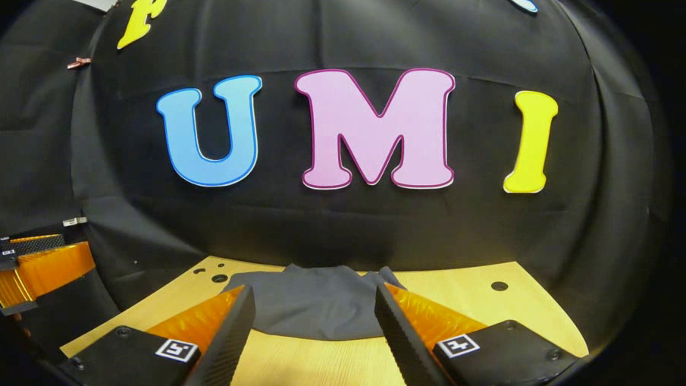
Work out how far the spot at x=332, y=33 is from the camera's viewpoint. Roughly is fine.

approximately 0.38 metres

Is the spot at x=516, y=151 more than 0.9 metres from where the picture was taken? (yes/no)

no

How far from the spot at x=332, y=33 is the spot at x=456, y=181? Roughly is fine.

approximately 0.43 metres

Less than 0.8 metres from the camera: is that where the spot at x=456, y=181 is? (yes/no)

yes

